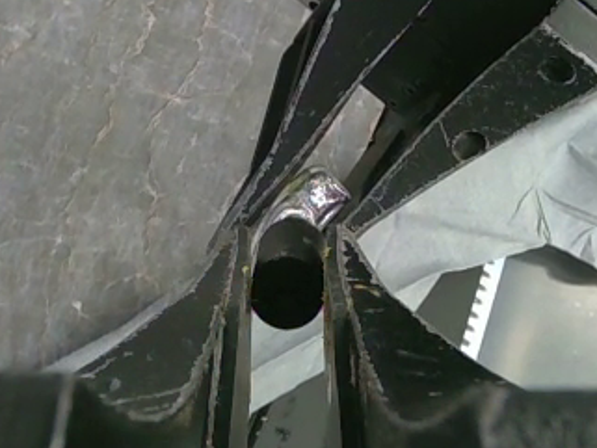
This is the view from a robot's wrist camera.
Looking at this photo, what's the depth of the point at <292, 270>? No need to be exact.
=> 6 in
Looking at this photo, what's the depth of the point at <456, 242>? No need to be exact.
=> 19 in
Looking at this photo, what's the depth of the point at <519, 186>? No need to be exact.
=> 21 in
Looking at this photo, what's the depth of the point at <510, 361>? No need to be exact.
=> 21 in
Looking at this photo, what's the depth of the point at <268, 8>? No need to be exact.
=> 21 in
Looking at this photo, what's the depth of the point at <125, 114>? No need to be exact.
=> 19 in
